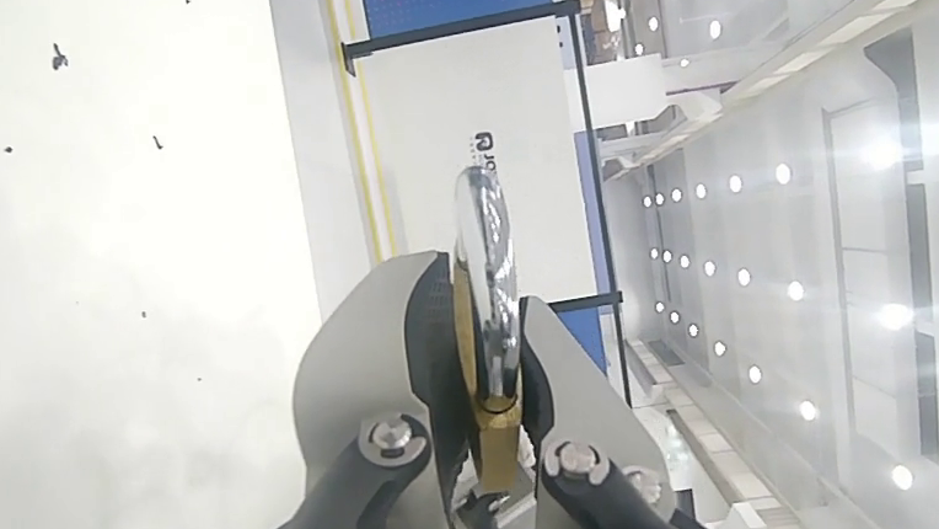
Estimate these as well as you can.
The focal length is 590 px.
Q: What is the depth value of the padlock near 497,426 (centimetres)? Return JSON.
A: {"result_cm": 11}
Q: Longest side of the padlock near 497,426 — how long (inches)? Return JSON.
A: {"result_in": 3}
